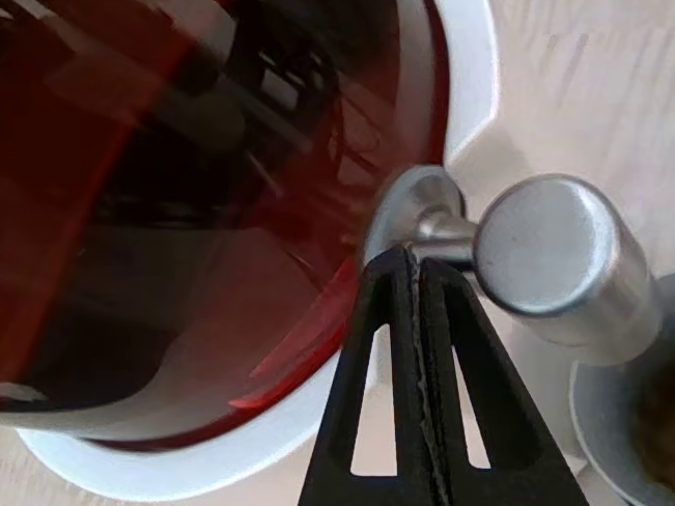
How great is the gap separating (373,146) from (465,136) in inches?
0.87

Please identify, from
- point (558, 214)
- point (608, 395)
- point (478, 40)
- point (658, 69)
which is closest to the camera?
point (558, 214)

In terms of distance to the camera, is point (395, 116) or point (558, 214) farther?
point (395, 116)

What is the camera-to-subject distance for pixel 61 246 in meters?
0.127

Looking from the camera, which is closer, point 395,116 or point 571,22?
point 395,116

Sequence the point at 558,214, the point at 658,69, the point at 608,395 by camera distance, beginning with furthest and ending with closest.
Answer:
the point at 658,69, the point at 608,395, the point at 558,214

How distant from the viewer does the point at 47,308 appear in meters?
0.132

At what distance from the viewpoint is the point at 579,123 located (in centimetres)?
41.9

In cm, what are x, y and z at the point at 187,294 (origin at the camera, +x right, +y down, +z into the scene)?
(-3.2, 0.9, 14.5)

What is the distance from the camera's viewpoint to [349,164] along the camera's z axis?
0.514 ft

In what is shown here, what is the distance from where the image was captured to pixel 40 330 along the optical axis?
0.442 feet

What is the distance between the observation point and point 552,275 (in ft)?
0.344

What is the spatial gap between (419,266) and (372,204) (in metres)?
0.037

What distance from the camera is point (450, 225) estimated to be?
0.128 meters

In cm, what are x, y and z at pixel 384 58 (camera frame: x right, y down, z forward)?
(1.1, -4.5, 16.1)

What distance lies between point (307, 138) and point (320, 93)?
10 millimetres

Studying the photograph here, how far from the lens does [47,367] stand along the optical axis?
0.141 meters

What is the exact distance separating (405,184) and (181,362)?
6.5 centimetres

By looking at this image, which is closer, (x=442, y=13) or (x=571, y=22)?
(x=442, y=13)

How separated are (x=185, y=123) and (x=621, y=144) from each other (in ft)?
1.100

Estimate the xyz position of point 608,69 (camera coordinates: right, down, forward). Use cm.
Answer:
(16.5, -11.1, 42.1)

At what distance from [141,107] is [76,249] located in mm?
29

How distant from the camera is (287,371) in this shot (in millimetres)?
167
